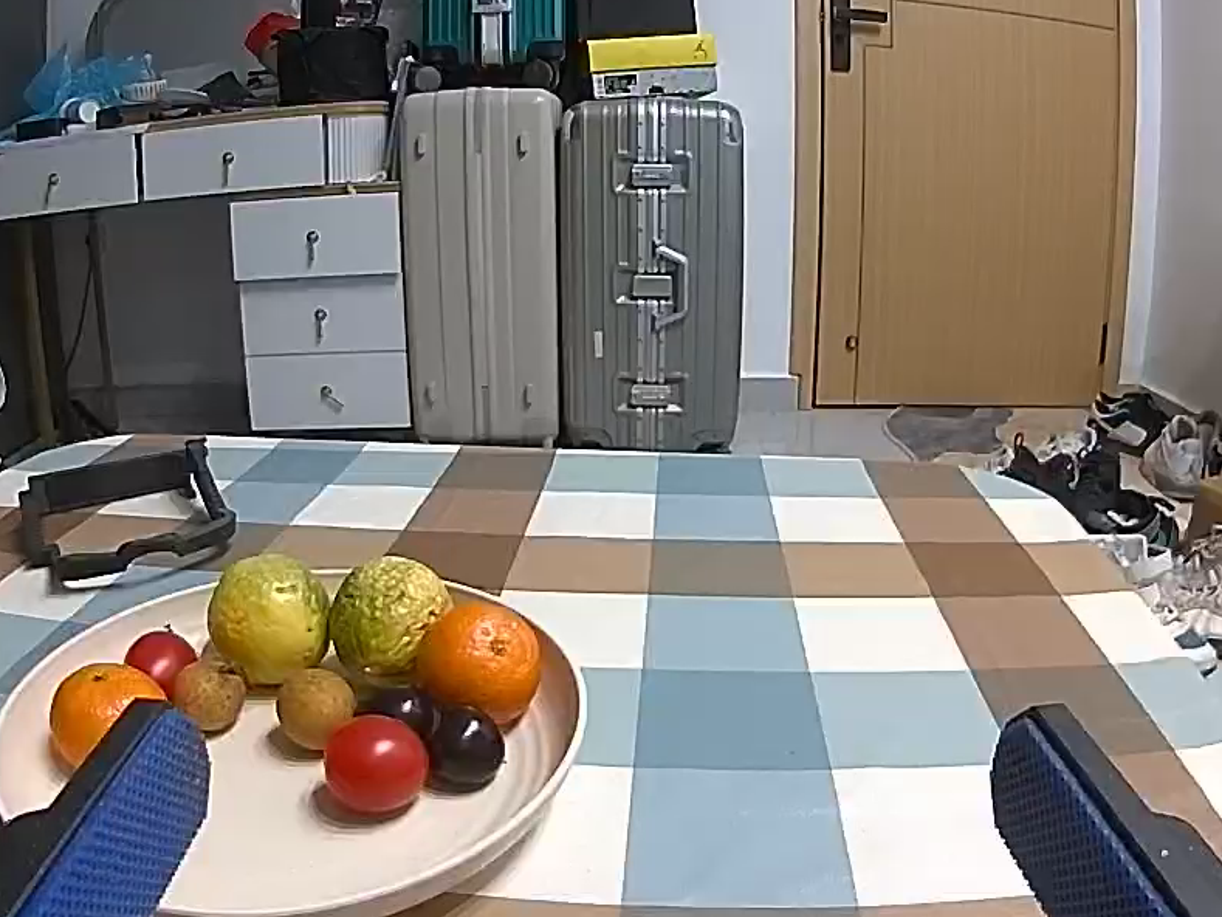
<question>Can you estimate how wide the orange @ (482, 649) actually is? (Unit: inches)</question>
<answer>Around 1.6 inches across.</answer>
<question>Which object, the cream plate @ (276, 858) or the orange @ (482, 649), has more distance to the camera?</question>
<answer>It's the orange.</answer>
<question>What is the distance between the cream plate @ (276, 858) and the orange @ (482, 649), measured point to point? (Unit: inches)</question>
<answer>~3.7 inches</answer>
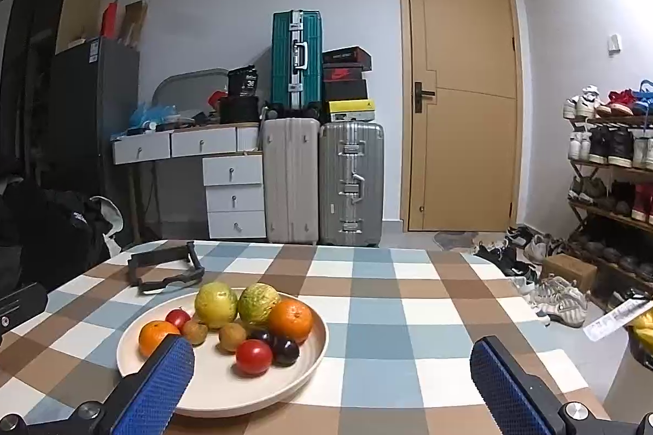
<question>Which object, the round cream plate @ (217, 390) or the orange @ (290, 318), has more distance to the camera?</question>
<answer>It's the orange.</answer>
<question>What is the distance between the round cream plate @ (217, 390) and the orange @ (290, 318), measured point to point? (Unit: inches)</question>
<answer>~3.7 inches</answer>
